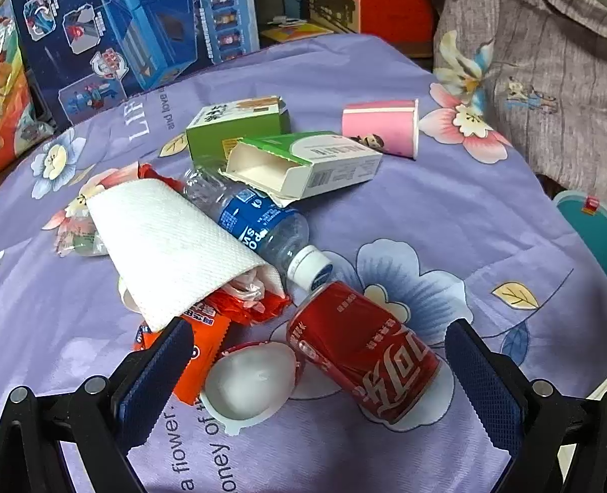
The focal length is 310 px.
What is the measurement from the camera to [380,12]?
0.515 meters

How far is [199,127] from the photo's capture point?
0.279 metres

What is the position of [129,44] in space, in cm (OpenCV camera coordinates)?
(-29.4, -32.9, 37.2)

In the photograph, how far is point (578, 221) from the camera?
15.84 inches

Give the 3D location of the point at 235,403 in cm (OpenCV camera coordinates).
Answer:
(-4.8, 10.8, 19.1)

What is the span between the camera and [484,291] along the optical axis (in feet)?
0.772

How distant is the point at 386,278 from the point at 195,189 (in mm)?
183

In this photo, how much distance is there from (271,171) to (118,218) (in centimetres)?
11.7

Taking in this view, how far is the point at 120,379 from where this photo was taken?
0.233 ft

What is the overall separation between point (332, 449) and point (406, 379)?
76 millimetres

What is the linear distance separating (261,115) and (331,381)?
0.242 meters

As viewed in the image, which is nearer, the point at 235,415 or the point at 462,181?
the point at 235,415

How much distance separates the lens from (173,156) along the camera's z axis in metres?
0.363

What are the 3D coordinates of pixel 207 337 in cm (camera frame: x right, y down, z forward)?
(-6.4, 6.0, 19.2)

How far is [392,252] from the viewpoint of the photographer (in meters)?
0.270

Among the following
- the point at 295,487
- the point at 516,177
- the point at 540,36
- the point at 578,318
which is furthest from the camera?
the point at 540,36

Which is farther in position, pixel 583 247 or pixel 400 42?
pixel 400 42

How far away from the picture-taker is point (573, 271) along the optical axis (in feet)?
0.746

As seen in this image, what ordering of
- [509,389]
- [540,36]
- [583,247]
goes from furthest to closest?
[540,36] → [583,247] → [509,389]

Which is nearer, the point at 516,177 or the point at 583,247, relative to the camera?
the point at 583,247

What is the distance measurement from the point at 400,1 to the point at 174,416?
2.594 feet

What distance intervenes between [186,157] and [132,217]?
19.9 cm

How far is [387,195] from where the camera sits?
311 mm
